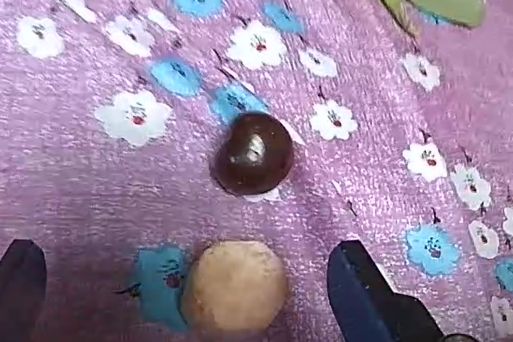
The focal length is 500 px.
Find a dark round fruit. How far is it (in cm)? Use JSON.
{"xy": [253, 156], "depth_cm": 16.2}
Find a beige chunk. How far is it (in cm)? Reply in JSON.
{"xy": [235, 291], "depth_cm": 13.5}
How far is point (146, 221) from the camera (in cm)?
16.1
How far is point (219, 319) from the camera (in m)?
0.131
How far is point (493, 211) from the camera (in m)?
0.188
